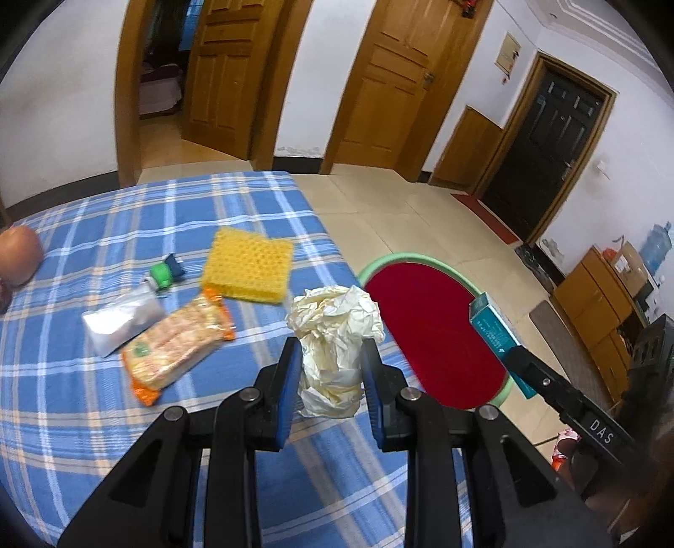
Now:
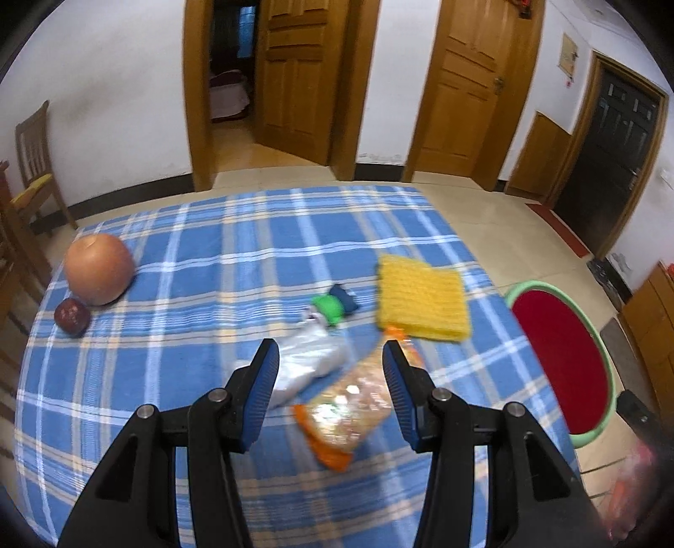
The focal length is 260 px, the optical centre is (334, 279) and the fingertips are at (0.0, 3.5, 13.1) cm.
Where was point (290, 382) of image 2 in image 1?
[116, 326]
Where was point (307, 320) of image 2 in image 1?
[142, 282]
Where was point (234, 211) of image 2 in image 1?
[119, 202]
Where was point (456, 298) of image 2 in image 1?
[278, 263]
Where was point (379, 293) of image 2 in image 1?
[207, 261]
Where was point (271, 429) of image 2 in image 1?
[110, 370]
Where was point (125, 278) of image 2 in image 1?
[35, 262]
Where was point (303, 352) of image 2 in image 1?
[126, 303]
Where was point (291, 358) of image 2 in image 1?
[118, 308]
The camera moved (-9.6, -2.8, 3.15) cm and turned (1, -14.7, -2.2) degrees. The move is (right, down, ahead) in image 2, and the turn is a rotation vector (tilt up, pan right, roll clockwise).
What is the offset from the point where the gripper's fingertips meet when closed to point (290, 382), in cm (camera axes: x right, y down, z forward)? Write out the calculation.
Same point in image 1: (116, 326)
Lens distortion: too large to triangulate
Depth by eye ≈ 14.3 cm
Right of the camera ≈ -2.5 cm
Down from the camera ≈ 6.1 cm
From the fingertips = (right, down, depth) − fingertips = (-2.5, 6.1, 14.3) − (0.0, 3.5, 13.1) = (-2.5, 2.6, 1.2) cm
Would closing now pinch that exact spot? no
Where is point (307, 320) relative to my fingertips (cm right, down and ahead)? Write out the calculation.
Same point in image 1: (142, 282)
Lens distortion: too large to triangulate
Depth by eye ≈ 18.5 cm
Right of the camera = (x − centre x) × depth ÷ focal length = (307 − 334) × 18.5 ÷ 260 = -1.9 cm
Down from the camera = (y − centre y) × depth ÷ focal length = (320 − 279) × 18.5 ÷ 260 = 2.9 cm
From the fingertips = (right, down, depth) − fingertips = (-1.9, 2.9, 18.5) − (0.0, 3.5, 13.1) = (-1.9, -0.6, 5.4) cm
Would closing now pinch that exact spot? no
